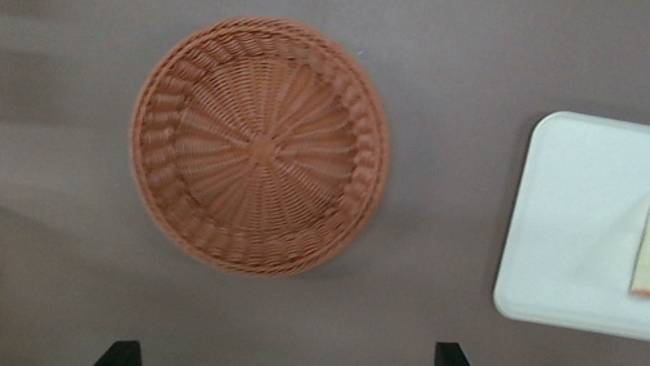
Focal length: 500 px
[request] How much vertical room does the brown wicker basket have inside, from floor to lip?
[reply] About 0.048 metres.
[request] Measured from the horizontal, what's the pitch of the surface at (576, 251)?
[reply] About 1°.
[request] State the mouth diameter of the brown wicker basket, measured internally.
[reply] About 0.273 metres.
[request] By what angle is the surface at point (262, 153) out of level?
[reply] About 1°.
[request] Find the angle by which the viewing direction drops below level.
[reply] About 80°.
